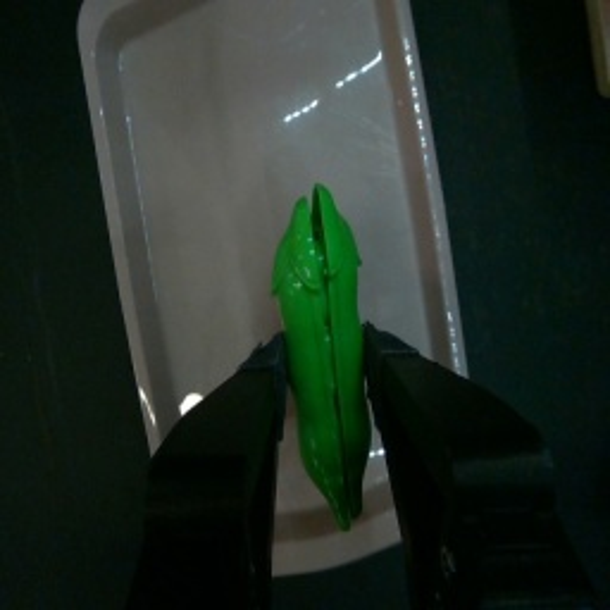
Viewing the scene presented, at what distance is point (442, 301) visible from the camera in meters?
0.178

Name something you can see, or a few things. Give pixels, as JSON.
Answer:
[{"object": "pea", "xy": [322, 337]}]

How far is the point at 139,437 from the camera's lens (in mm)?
199

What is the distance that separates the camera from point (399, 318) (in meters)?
0.182

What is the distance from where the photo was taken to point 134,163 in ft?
0.604

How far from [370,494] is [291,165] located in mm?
125

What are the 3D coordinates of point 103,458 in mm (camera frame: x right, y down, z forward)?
(-110, 63, 200)

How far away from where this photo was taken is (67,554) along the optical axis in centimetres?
20.2

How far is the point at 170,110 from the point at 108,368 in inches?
4.15

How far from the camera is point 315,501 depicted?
18.5 cm

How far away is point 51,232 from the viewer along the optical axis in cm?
19.6

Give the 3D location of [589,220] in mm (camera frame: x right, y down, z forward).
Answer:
(136, -30, 178)

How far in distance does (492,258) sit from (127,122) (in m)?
0.185

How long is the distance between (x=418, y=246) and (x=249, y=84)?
10.1 centimetres

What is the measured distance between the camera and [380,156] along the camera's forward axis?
0.588 feet
